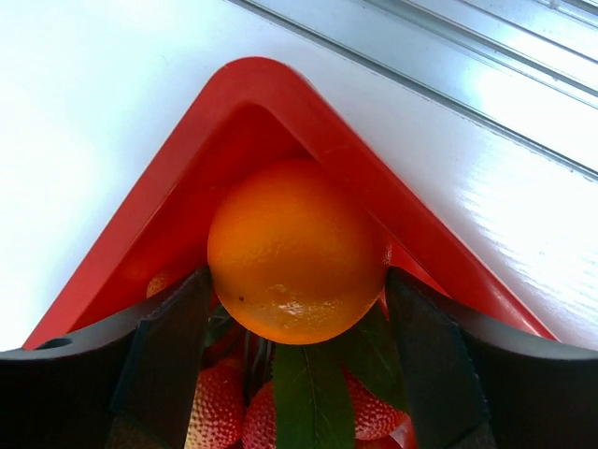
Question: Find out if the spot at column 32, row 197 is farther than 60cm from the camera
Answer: No

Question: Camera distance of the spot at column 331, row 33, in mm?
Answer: ~175mm

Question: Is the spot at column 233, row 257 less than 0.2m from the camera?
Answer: Yes

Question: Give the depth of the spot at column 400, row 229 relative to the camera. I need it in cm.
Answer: ~11.4cm

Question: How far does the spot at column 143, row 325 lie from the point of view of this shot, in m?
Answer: ~0.087m

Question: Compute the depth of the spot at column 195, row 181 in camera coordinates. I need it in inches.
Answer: ~5.5in

